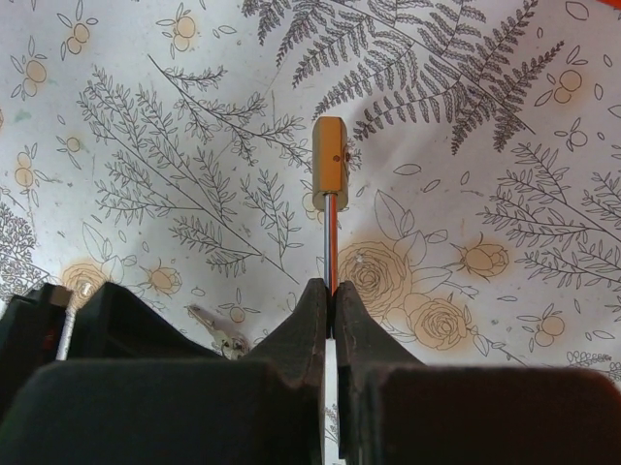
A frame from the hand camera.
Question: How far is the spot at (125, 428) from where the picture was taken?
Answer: Somewhere near 3.1 cm.

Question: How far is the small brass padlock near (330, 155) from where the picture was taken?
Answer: Somewhere near 13.2 cm.

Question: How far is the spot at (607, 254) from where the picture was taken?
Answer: Somewhere near 17.6 cm.

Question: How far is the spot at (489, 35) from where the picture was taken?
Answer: Somewhere near 17.2 cm.

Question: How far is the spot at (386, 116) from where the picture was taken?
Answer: Somewhere near 19.1 cm.

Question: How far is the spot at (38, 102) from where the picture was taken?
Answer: Somewhere near 24.2 cm.

